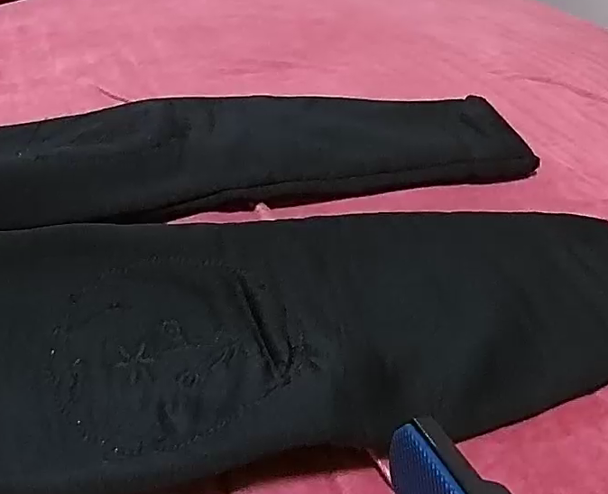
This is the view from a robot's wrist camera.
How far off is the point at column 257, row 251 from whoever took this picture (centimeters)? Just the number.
34.0
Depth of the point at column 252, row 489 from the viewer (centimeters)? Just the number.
23.4
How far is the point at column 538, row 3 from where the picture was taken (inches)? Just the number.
46.4
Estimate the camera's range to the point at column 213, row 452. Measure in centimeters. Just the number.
22.6
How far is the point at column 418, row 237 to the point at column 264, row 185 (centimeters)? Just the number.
11.0
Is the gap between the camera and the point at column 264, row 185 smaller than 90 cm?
Yes.
